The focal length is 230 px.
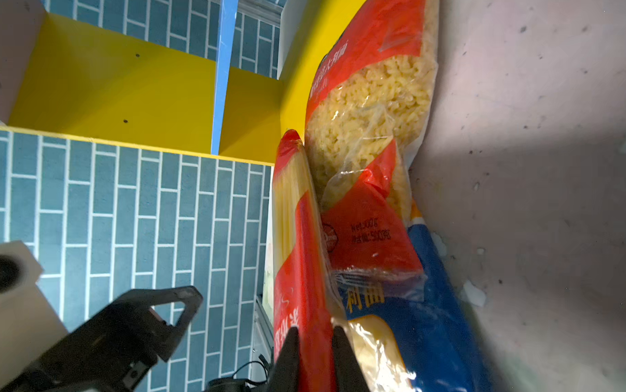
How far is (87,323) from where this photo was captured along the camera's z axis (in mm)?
160

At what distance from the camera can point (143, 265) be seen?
54.1cm

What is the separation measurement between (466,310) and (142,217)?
2.082 ft

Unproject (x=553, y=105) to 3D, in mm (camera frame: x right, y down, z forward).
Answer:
(113, -40, 110)

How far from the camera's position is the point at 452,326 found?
12.6cm

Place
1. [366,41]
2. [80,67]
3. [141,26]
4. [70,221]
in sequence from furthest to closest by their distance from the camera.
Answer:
[141,26] → [70,221] → [80,67] → [366,41]

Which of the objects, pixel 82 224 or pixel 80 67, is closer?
pixel 80 67

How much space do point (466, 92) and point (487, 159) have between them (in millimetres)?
43

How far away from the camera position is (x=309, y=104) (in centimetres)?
23.7

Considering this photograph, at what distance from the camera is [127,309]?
0.173 metres

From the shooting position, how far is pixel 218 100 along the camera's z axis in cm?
30.4

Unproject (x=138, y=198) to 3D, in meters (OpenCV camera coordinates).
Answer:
(-0.402, 0.008, 0.535)

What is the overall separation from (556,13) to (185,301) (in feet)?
0.854

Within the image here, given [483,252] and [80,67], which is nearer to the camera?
[483,252]

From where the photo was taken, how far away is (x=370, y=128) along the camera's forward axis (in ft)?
0.512

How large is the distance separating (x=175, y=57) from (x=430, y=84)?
483 millimetres

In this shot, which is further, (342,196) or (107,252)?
(107,252)

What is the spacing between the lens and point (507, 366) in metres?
0.117

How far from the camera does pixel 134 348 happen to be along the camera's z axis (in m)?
0.179

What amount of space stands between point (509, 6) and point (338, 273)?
176 mm

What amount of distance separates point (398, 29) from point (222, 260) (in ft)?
2.004

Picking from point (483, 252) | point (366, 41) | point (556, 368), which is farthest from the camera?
point (366, 41)

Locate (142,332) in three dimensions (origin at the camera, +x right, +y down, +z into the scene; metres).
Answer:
(-0.134, 0.100, 0.178)
